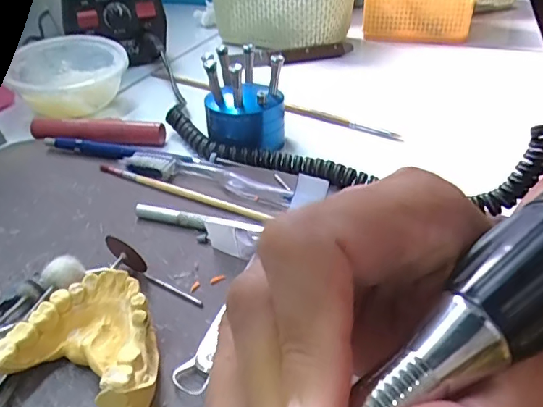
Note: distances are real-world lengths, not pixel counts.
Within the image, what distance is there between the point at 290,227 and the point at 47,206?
260 mm

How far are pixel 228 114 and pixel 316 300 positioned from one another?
27.2 centimetres

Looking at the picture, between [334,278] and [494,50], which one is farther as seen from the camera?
[494,50]

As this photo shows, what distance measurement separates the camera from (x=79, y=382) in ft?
0.680

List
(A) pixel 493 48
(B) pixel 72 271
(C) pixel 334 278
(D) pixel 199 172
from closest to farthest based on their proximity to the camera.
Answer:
1. (C) pixel 334 278
2. (B) pixel 72 271
3. (D) pixel 199 172
4. (A) pixel 493 48

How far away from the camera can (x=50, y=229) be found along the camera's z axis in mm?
300

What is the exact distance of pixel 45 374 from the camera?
8.28 inches

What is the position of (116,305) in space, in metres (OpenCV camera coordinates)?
(-0.067, 0.044, 0.220)

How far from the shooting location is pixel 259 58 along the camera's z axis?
21.78 inches

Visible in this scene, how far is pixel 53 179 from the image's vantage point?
0.351 m

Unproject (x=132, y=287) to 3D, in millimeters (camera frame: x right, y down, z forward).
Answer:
(-59, 36, 217)

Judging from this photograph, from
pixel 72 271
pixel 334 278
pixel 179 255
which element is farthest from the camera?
pixel 179 255

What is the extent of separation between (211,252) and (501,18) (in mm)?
630

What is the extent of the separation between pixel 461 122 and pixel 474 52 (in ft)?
0.560

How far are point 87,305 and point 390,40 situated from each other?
53.0cm

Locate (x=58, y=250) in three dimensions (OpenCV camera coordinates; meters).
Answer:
(-0.118, 0.026, 0.282)

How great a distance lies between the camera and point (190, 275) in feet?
0.854

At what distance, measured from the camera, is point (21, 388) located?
0.677ft

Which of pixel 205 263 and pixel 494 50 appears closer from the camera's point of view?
pixel 205 263

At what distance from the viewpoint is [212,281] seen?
0.842 ft

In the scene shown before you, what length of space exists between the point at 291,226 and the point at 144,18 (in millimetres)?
500

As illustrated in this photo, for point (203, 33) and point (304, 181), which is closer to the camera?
point (304, 181)

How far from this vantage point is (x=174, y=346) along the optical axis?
8.75 inches
